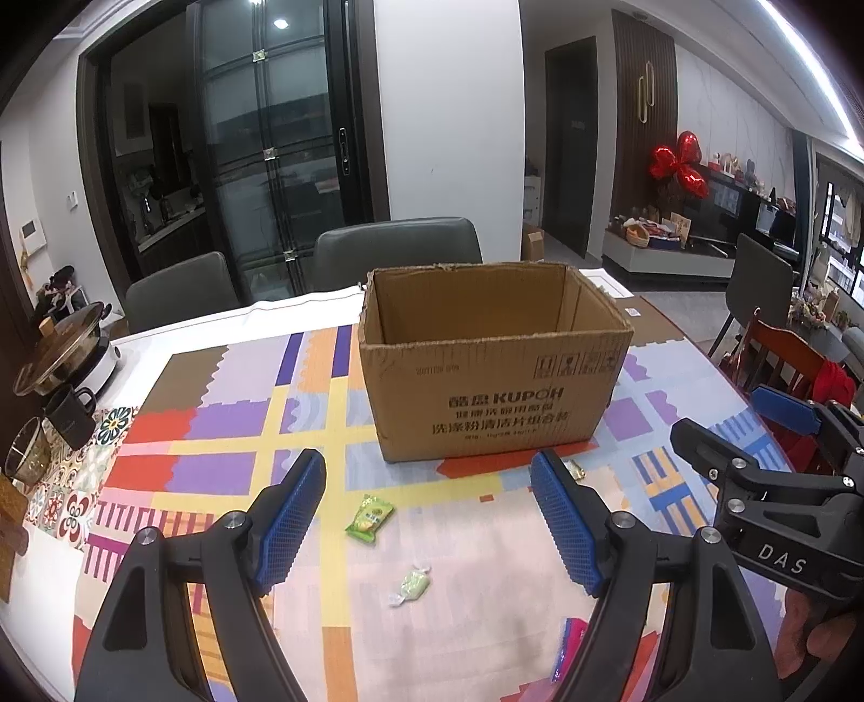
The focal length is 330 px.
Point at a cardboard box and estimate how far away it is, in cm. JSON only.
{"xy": [493, 357], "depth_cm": 25.0}
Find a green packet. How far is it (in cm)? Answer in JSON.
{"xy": [373, 510], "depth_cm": 28.8}
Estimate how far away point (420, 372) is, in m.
0.26
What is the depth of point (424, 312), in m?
0.39
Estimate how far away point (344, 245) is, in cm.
68.4
